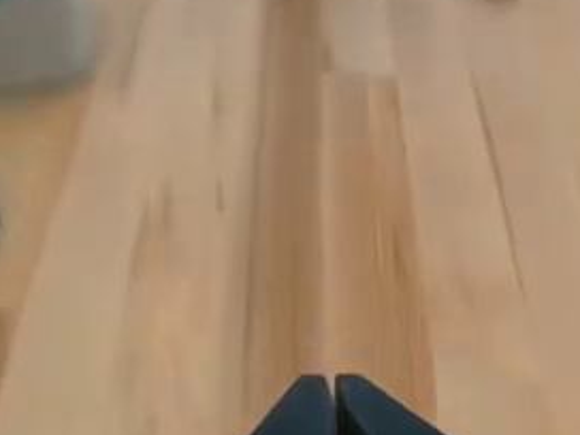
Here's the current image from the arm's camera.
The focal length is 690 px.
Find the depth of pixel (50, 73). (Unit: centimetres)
39.5 cm.
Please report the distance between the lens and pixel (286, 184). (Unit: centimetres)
35.0 cm.
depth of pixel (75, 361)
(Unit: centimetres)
27.7 cm.
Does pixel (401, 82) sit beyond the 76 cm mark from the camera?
Nope.
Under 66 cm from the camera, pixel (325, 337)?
Yep.
